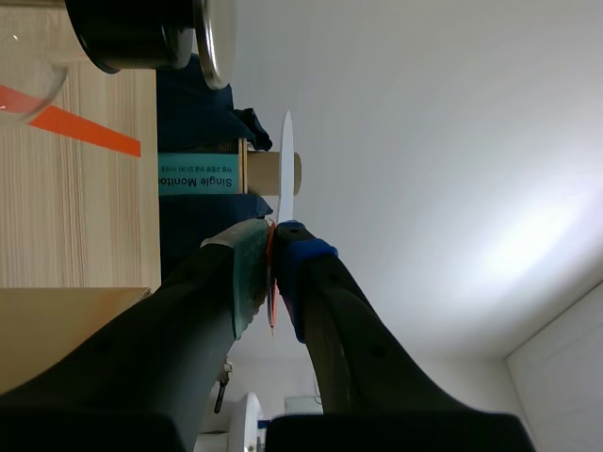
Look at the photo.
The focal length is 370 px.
Would you say the metal cap at (214, 42) or point (40, 339) is farther from the camera?
Answer:
point (40, 339)
Would you say point (235, 154) or point (558, 221) is farther from the camera?
Answer:
point (558, 221)
Would you say point (415, 154) or point (547, 357) is farther from the camera?
Answer:
point (547, 357)
Would you say point (34, 255) or point (366, 124) is farther from the camera?
Answer:
point (366, 124)
How far is point (547, 357) away from the metal cap at (214, 42), in centimeters?
Answer:
approx. 255.8 cm
What's the straight distance from point (34, 255) over to point (415, 154), in centimeters?
Answer:
approx. 103.7 cm
Quick check: how far is point (558, 221) from point (235, 154), in centimeters?
Answer:
approx. 131.4 cm
